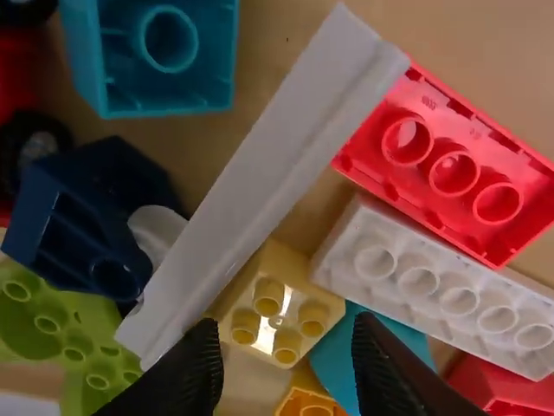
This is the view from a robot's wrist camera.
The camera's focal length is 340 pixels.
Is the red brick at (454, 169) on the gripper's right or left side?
Right

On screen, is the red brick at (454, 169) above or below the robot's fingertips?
Above

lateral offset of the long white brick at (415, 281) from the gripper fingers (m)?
Right: 0.042 m

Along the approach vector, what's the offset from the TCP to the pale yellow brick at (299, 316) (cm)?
1.3 cm

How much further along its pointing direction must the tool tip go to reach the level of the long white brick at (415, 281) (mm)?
17 mm

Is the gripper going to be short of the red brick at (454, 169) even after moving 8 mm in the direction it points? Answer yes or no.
Yes

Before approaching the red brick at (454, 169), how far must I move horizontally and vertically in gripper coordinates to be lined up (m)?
Right: 0.047 m; up: 0.042 m

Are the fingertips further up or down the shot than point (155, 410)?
Up

